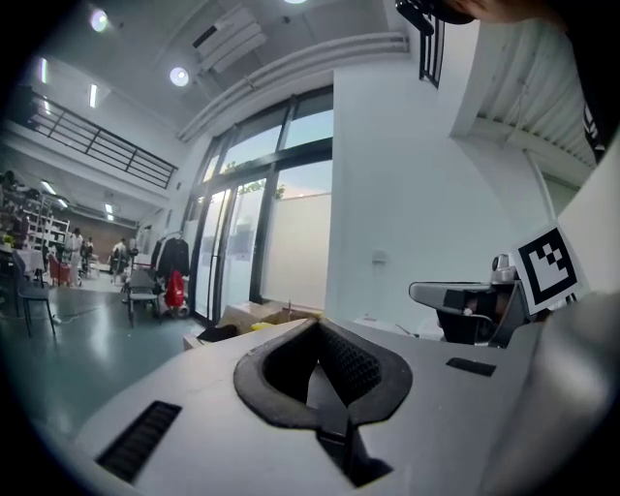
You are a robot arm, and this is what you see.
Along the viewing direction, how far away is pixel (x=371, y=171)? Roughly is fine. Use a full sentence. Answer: Pixel (x=371, y=171) sits 45in from the camera.
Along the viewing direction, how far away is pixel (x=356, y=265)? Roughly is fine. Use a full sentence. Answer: Pixel (x=356, y=265) sits 42in from the camera.
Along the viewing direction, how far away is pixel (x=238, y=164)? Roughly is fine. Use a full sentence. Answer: Pixel (x=238, y=164) sits 85in from the camera.
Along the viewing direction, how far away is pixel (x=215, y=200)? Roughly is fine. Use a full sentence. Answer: Pixel (x=215, y=200) sits 94in from the camera.
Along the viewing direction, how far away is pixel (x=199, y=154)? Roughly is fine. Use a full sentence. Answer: Pixel (x=199, y=154) sits 115in from the camera.
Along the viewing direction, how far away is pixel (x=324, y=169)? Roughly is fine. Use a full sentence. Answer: Pixel (x=324, y=169) sits 66in from the camera.
